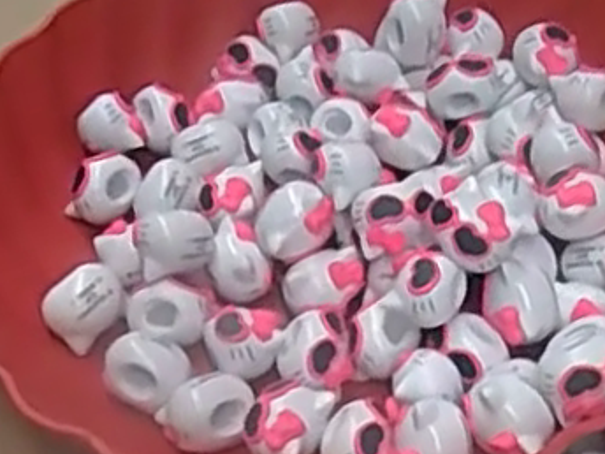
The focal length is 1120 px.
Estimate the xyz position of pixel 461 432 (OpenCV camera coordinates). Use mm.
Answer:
(44, 57, 305)

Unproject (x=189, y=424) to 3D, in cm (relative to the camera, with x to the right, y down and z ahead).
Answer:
(-3.3, 5.7, 32.4)

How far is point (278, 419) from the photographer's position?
0.317 m

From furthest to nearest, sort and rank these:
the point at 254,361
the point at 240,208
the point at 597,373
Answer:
the point at 240,208
the point at 254,361
the point at 597,373

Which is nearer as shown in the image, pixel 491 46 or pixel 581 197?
pixel 581 197

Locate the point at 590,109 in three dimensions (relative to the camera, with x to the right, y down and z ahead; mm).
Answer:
(101, -41, 388)

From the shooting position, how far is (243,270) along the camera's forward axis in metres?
0.358

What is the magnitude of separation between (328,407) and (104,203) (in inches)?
4.70

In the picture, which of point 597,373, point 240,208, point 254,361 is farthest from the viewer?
point 240,208

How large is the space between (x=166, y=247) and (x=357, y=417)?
0.082 metres

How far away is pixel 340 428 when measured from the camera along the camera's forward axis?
315 millimetres

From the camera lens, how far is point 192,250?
0.352 m

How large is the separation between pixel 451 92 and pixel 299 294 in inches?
3.78

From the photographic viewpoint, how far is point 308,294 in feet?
1.161

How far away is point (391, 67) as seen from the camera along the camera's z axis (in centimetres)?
41.4

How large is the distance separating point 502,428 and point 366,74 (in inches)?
6.27

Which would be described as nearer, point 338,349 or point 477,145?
point 338,349

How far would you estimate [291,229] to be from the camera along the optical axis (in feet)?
1.162

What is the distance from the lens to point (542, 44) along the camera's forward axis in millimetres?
399

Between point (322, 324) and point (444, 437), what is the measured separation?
0.056 meters

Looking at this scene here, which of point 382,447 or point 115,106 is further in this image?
point 115,106

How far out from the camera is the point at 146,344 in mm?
341

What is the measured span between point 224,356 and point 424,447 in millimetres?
71
